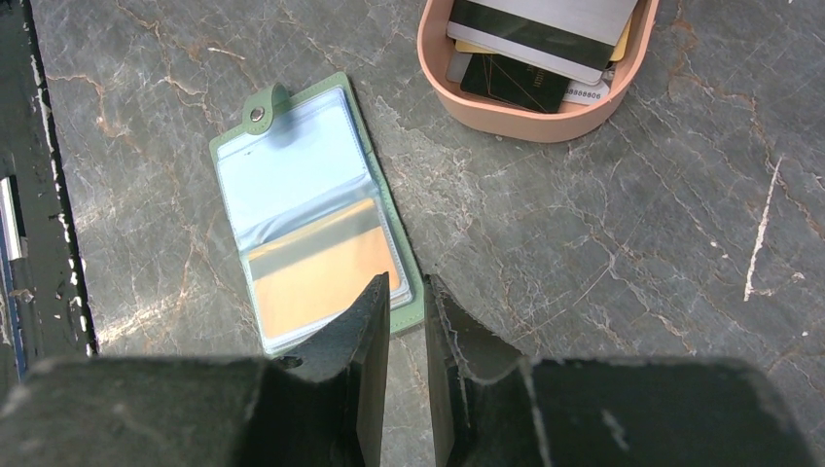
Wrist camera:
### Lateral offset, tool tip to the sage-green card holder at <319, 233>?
left 5.0 cm

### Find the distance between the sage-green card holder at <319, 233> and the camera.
24.1 cm

